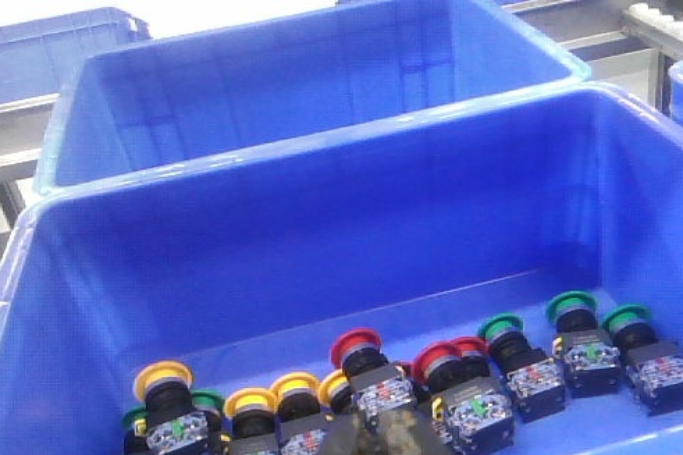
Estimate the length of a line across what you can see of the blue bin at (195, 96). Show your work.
Physical span ≈ 42.8 cm
Opposite edges: (50, 124), (543, 35)
Span in the image = √((543 − 50)² + (124 − 35)²) = 501 px
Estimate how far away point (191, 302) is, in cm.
53.0
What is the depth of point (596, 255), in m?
0.56
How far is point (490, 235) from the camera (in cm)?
56.2
